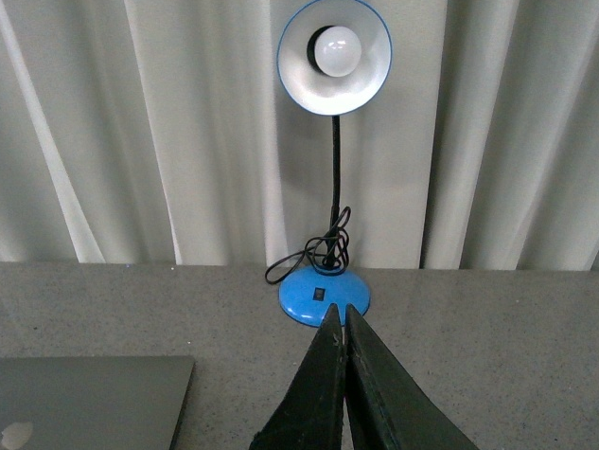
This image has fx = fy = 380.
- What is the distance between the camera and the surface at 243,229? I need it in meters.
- Roughly 0.659 m.
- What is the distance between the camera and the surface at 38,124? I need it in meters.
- Roughly 0.530 m.
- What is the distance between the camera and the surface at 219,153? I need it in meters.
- Roughly 0.579 m.
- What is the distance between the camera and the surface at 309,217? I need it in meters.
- Roughly 0.629 m.
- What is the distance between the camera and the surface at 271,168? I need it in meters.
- Roughly 0.556 m.
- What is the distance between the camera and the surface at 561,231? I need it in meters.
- Roughly 0.626 m.
